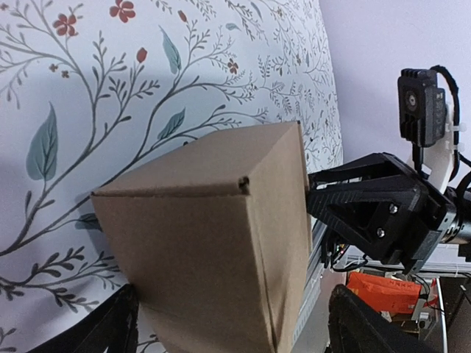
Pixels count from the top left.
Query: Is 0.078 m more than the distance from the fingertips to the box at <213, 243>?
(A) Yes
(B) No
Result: (A) Yes
